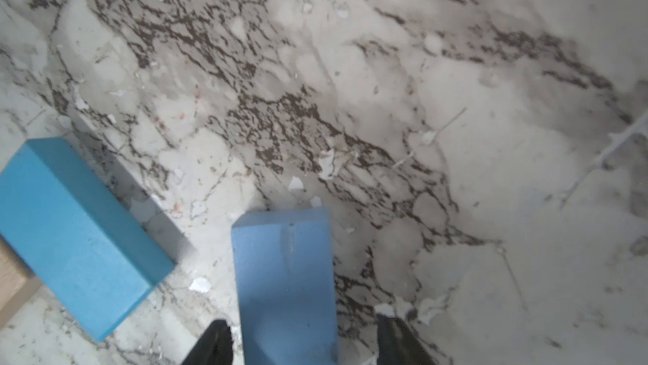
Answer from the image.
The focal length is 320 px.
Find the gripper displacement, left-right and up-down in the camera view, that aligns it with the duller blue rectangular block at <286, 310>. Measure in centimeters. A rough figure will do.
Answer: Left by 0 centimetres and up by 1 centimetre.
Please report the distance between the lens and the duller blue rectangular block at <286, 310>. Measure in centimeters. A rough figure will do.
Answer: 9 centimetres.
